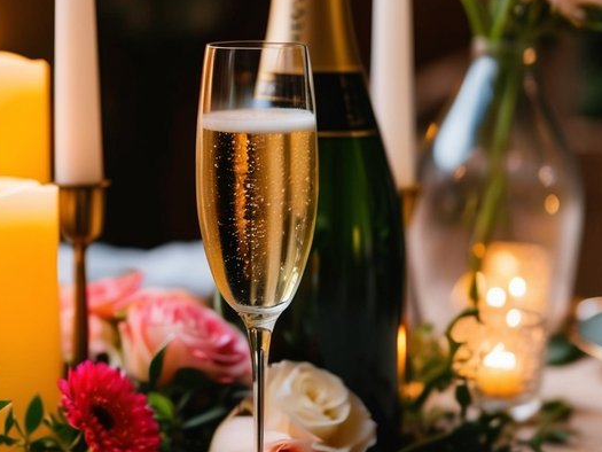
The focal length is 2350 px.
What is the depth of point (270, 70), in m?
1.01
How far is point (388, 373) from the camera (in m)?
1.15
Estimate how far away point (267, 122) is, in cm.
100.2
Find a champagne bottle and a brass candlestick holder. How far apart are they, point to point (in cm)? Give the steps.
Champagne bottle: pixel (346, 142), depth: about 117.9 cm
Brass candlestick holder: pixel (79, 238), depth: about 115.9 cm
Offset across the image: about 14.0 cm
Depth offset = 117.9 - 115.9 = 2.0 cm
Straight-line distance = sqrt(offset across the image^2 + depth offset^2) = sqrt(14.0^2 + 2.0^2) = 14.1 cm
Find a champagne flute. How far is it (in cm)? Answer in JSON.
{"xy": [257, 243], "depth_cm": 99.8}
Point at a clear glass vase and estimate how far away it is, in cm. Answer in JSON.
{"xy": [495, 197], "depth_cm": 132.3}
